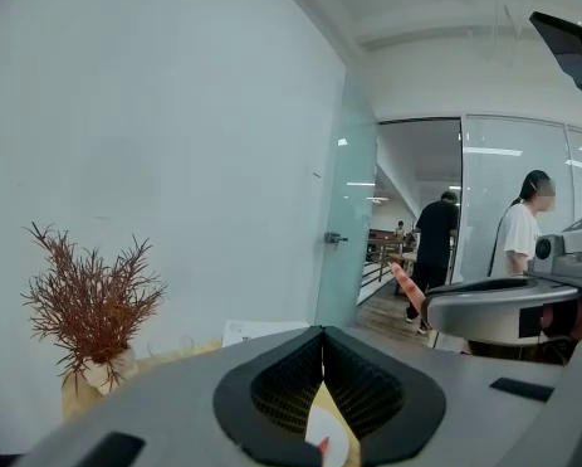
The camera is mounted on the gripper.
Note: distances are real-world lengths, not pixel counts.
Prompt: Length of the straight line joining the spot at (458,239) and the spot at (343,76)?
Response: 1.71 m

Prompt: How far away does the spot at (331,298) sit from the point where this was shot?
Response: 1.32 m

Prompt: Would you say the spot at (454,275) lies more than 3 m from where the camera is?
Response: No

